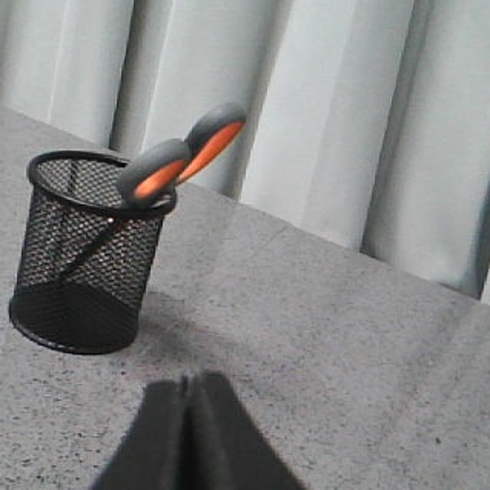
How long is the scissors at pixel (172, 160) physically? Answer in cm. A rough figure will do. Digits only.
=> 8
